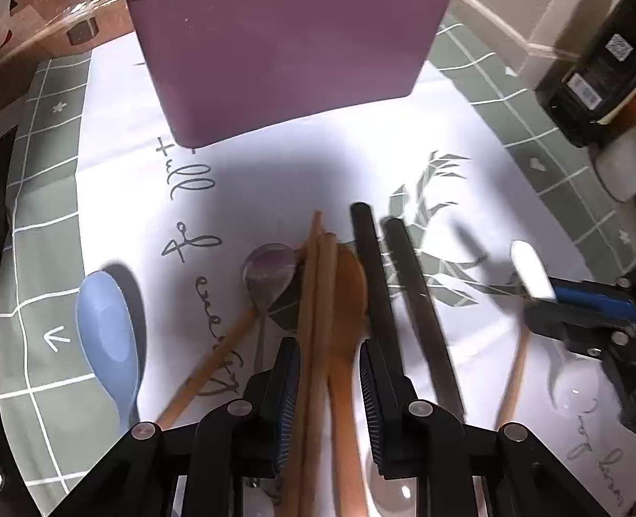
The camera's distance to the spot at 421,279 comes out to 16.1cm.
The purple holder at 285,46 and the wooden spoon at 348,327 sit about 14.3cm from each other.
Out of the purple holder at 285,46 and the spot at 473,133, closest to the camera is the purple holder at 285,46.
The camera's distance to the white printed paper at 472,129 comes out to 21.3cm.
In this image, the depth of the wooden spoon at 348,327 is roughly 14.2cm.
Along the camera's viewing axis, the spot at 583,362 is 15.0cm out.
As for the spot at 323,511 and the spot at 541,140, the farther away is the spot at 541,140.
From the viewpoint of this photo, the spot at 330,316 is 14.0cm away.
